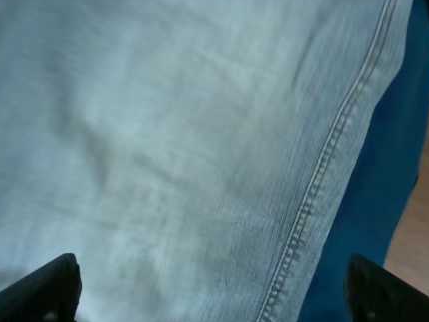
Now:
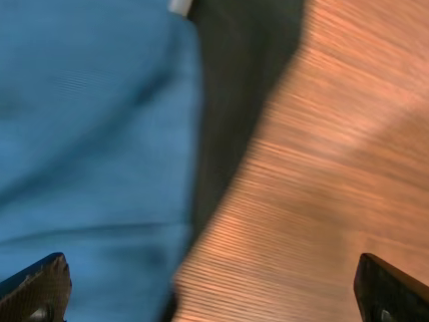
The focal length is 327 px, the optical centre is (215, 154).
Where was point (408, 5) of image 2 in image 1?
out of view
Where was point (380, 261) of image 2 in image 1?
on the gripper
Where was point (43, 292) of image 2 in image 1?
on the gripper
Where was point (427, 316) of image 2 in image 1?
on the gripper
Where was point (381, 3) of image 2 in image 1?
out of view
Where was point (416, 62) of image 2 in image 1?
out of view
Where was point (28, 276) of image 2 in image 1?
on the gripper
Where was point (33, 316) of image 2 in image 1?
on the gripper
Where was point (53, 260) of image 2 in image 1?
on the gripper
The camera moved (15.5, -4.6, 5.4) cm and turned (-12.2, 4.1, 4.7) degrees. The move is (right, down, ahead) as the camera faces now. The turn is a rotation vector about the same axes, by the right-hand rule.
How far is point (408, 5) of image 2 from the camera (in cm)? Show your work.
In image 1: out of view, so can't triangulate
Depth by eye ~ 22.9 cm
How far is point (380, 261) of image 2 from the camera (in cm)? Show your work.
In image 1: it moves with the camera, so can't triangulate
Depth by eye ~ 8.5 cm
